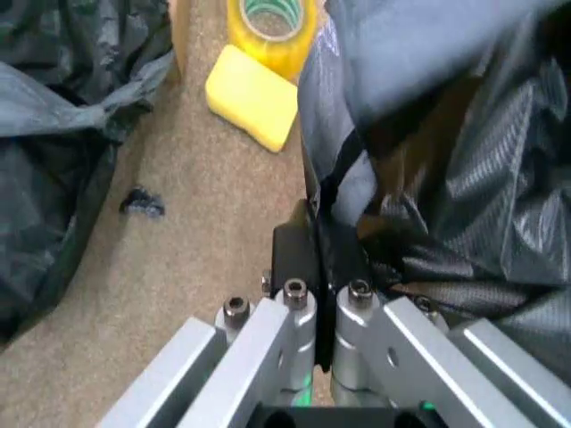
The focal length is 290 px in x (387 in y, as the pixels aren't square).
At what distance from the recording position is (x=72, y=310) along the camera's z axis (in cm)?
29.3

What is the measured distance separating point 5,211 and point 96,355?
0.432ft

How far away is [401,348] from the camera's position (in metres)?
0.07

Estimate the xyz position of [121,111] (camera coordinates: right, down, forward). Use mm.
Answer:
(-152, -74, 264)

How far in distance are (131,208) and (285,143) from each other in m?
0.20

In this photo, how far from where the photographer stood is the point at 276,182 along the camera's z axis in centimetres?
37.3

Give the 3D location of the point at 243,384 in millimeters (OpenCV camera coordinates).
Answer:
(-9, 27, 61)

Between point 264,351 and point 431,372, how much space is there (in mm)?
37

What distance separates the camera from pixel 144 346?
297mm

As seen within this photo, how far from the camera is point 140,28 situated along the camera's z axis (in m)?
0.29

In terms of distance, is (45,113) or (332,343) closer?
(332,343)

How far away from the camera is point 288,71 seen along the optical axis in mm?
398

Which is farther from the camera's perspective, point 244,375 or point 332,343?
point 332,343

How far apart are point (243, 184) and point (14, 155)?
21.3cm

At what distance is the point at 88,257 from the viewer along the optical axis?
308mm

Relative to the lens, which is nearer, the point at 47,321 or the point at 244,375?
the point at 244,375

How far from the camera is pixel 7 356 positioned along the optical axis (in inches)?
10.74

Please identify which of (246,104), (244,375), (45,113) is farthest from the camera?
(246,104)

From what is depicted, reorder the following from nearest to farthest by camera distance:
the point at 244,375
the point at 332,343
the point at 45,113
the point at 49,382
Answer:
the point at 244,375 < the point at 332,343 < the point at 45,113 < the point at 49,382

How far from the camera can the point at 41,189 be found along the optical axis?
22.8cm

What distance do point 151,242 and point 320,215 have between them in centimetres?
26.5

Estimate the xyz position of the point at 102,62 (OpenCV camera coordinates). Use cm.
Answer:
(-17.1, -10.7, 26.4)

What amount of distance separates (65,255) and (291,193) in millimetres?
239
